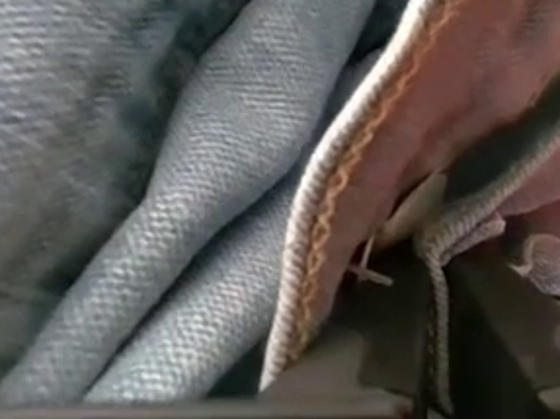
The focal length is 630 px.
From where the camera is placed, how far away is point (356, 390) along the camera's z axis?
0.195 feet

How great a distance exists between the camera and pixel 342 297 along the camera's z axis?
80 mm

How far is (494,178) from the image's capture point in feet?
0.282

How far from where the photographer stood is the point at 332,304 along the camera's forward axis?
0.077 metres

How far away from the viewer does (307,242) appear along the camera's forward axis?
7.1 centimetres

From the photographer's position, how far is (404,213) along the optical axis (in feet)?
0.292

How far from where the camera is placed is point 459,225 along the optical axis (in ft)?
0.288

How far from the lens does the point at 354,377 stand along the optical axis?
6.2cm

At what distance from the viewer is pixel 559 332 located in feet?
0.222
